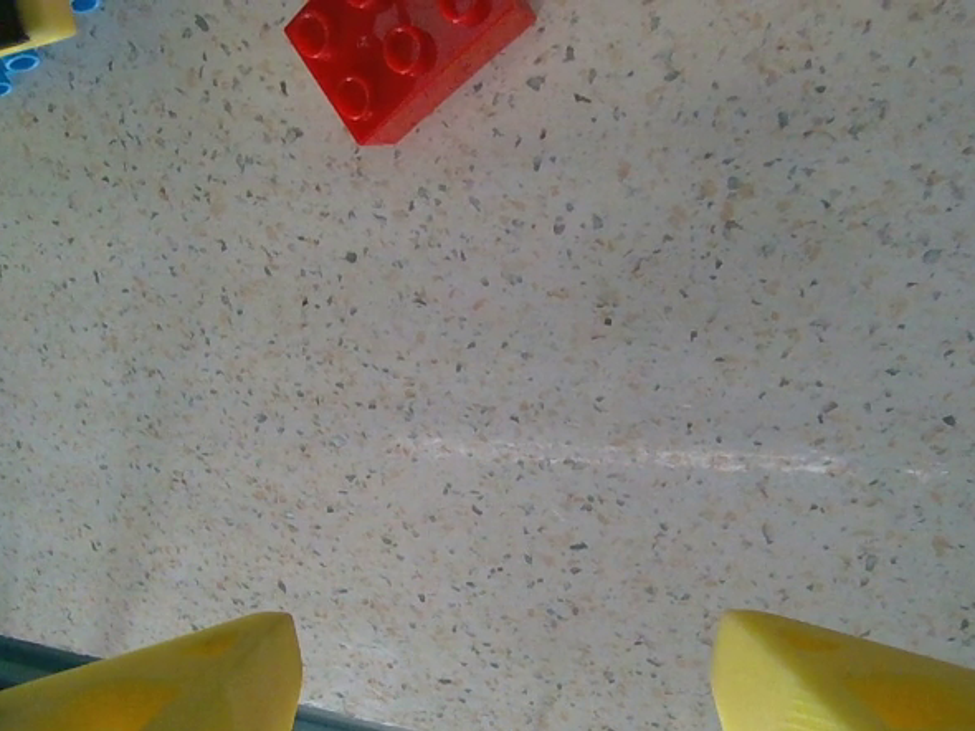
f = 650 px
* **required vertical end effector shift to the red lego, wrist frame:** up 7.8cm
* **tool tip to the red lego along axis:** 9.2cm
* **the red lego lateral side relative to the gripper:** left
